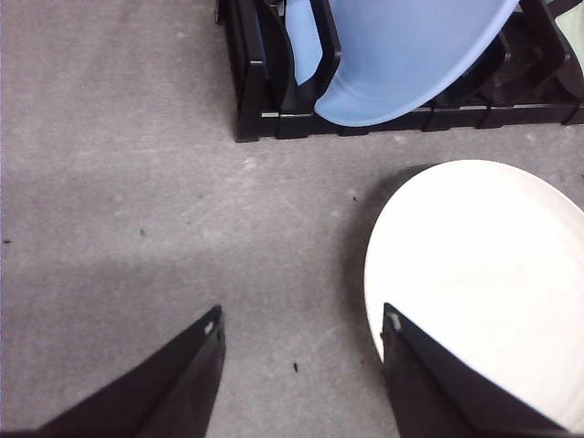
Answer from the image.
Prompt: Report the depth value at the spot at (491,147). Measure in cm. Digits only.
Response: 35.7

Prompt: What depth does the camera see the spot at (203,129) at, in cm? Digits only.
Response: 29.8

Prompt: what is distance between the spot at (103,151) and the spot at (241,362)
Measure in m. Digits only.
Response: 0.163

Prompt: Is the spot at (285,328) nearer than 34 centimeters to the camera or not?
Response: yes

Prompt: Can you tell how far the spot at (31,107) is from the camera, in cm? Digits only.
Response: 27.3

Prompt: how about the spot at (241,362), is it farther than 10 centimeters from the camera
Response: yes

